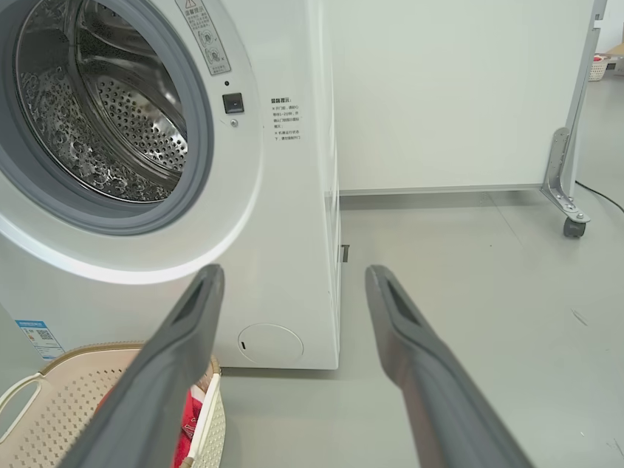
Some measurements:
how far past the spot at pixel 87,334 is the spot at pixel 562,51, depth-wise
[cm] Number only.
29.3

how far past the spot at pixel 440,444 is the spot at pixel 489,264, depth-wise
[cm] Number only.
82.5

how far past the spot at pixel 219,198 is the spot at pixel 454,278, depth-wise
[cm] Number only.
37.4

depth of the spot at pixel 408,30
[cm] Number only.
90.1

